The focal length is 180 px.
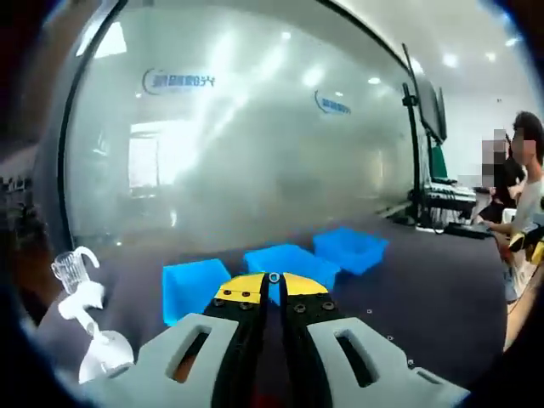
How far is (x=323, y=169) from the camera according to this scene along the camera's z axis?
0.697 m

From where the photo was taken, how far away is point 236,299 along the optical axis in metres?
0.077

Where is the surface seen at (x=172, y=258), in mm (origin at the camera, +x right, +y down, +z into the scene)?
(-302, 177, 442)

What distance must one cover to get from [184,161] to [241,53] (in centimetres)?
43.3

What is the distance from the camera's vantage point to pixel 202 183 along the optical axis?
489mm

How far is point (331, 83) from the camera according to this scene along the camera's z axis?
2.246 feet

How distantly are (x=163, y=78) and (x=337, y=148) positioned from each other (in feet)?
2.364

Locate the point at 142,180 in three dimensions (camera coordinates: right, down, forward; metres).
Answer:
(-0.381, -0.049, 0.407)

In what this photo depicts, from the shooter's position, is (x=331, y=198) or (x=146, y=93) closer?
(x=146, y=93)

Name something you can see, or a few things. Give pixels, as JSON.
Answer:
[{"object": "washer", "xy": [274, 278]}, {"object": "dark counter", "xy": [425, 297]}]

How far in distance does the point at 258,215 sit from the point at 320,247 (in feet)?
0.752

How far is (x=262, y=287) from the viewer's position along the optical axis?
3.52 inches

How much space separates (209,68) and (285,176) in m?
0.458

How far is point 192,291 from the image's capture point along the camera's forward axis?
0.932ft

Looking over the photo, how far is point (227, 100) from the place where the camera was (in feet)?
1.617

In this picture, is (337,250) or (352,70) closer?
(337,250)

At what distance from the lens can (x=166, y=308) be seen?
16.6 cm

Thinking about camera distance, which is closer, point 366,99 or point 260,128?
point 260,128
